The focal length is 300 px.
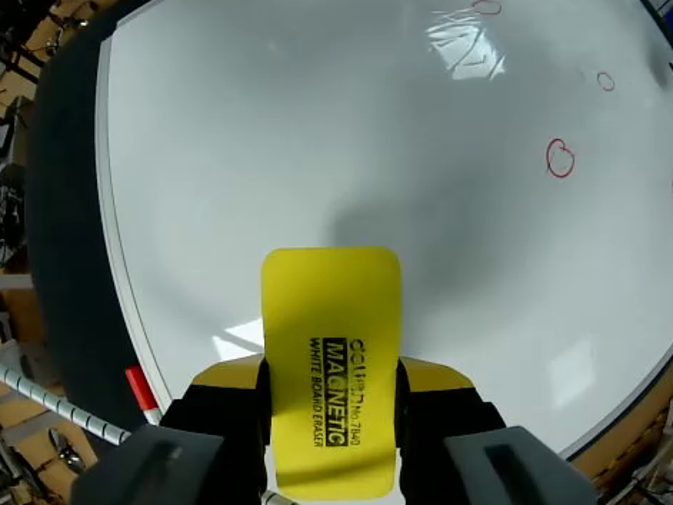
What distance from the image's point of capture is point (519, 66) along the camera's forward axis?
18.1 cm

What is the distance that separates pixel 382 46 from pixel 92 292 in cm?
30.7

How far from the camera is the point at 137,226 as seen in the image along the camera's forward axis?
0.622ft

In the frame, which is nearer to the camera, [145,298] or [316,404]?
[316,404]

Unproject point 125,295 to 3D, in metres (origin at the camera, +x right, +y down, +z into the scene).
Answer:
(-0.162, 0.036, 0.189)

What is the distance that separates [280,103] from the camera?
187 millimetres

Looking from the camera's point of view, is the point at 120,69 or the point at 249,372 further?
the point at 120,69

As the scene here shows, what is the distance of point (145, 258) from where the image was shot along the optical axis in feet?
0.62

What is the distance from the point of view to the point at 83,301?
0.19m

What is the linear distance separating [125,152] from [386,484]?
0.902 feet

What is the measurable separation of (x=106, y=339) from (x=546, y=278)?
0.35 metres

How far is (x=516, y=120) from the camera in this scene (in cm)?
18.1

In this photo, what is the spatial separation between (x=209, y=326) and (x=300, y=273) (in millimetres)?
125

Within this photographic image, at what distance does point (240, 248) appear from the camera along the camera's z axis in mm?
186

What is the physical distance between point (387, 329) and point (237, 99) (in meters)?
0.18

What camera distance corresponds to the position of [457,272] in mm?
182

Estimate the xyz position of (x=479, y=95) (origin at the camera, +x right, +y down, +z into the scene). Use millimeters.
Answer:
(107, -114, 182)

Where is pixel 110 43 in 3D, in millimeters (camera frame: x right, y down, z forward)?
(-247, -220, 197)

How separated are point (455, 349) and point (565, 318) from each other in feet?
0.32

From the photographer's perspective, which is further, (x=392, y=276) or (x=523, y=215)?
(x=523, y=215)

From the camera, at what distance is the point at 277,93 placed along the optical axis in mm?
187
